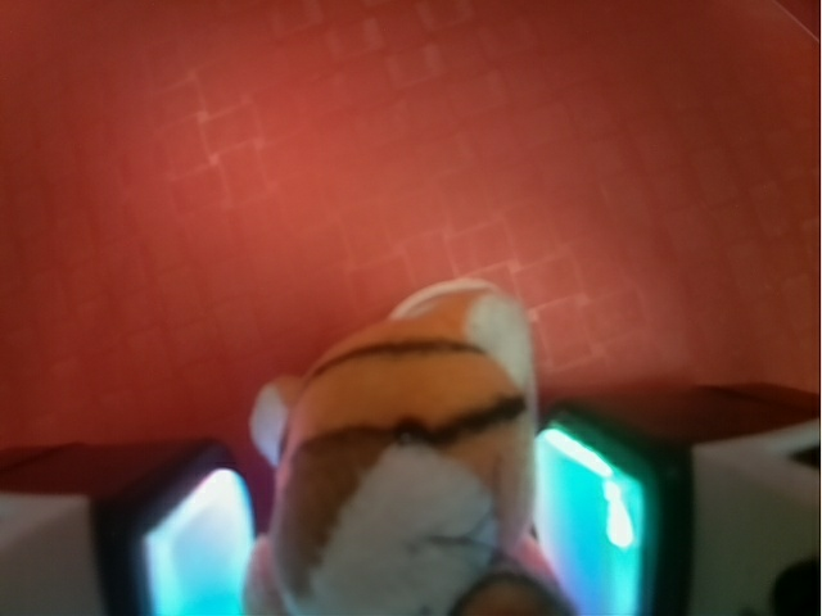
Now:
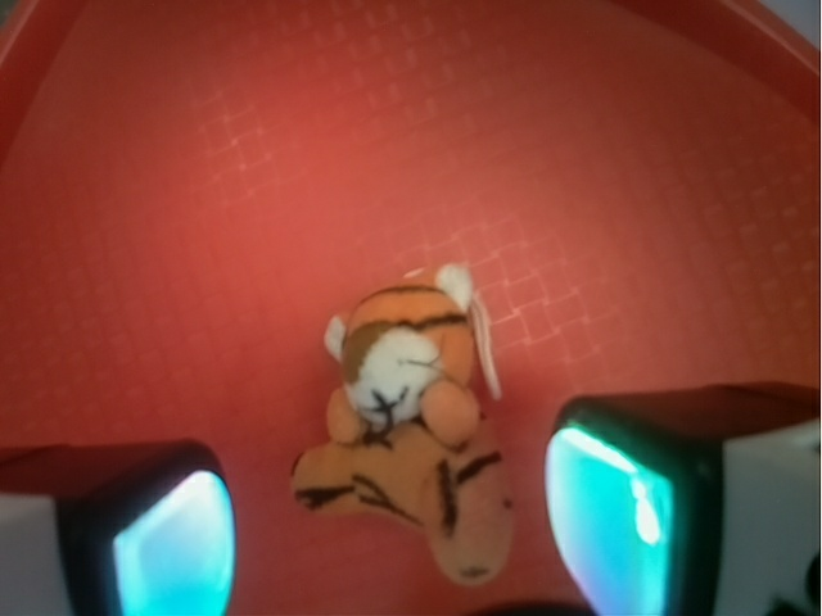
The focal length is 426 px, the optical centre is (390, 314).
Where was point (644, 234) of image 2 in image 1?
[770, 290]
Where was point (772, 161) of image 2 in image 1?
out of view
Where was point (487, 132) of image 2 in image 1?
[525, 106]
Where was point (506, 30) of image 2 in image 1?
out of view
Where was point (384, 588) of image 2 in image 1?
out of view
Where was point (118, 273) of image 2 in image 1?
out of view
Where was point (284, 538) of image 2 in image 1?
out of view
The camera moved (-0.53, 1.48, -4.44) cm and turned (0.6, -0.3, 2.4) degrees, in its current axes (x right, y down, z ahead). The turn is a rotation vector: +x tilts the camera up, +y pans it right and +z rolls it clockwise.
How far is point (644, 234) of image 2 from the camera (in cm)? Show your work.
Match in image 1: (770, 290)
Lens distortion: too large to triangulate
Estimated depth ≈ 10.5 cm
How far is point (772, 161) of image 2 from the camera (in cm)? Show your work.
Match in image 1: out of view, so can't triangulate
Estimated depth ≈ 10.4 cm
